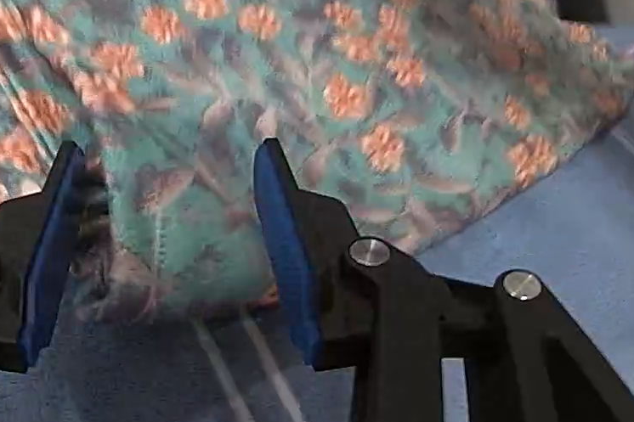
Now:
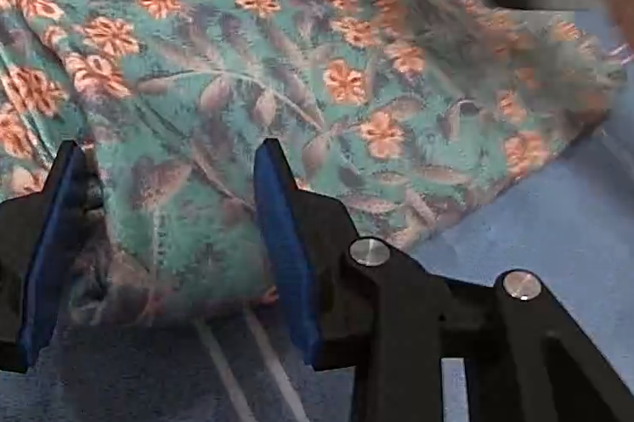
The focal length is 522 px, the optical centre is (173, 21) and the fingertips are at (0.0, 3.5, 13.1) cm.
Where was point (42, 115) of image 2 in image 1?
[50, 133]
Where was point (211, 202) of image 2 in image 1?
[212, 208]
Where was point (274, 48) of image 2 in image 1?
[275, 68]
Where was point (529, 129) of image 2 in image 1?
[535, 135]
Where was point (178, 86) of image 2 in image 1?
[181, 106]
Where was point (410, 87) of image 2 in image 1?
[411, 100]
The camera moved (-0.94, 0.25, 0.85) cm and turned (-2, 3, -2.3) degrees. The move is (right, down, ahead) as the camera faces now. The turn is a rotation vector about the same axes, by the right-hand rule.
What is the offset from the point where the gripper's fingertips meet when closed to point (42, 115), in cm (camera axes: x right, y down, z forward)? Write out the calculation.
Match in image 1: (50, 133)
Lens distortion: small
With the camera's turn undone = (50, 133) rotated by (2, -3, 2.3) degrees = (18, 110)
Parallax in x = 18 - 42 = -24 px
Pixels from centre = 18 - 173 = -155 px
Depth = (focal length * move right - pixels from centre * move ahead) / parallax = (522 * (-0.94) - (-155) * 0.85) / (-24) = (-490.68 - (-131.75)) / (-24) = -358.93 / (-24) = 15.0 cm
Right of the camera ~ -3.9 cm
Down from the camera ~ 2.8 cm
Offset = (right, down, depth) - fingertips = (-3.9, 2.8, 15.0) - (0.0, 3.5, 13.1) = (-3.9, -0.7, 1.9) cm
Would the fingertips close on that exact spot? no
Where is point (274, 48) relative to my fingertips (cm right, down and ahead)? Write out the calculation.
Match in image 1: (275, 68)
Lens distortion: small
With the camera's turn undone = (275, 68) rotated by (2, -3, 2.3) degrees = (245, 53)
Parallax in x = 245 - 274 = -29 px
Pixels from centre = 245 - 173 = 72 px
Depth = (focal length * move right - pixels from centre * move ahead) / parallax = (522 * (-0.94) - 72 * 0.85) / (-29) = (-490.68 - 61.2) / (-29) = -551.88 / (-29) = 19.0 cm
Right of the camera = (x - centre x) * depth / focal length = (274 - 173) * 19.0 / 522 = 3.7 cm
Down from the camera = (y - centre y) * depth / focal length = (48 - 21) * 19.0 / 522 = 1.0 cm
Offset = (right, down, depth) - fingertips = (3.7, 1.0, 19.0) - (0.0, 3.5, 13.1) = (3.7, -2.5, 5.9) cm
Would the fingertips close on that exact spot? no
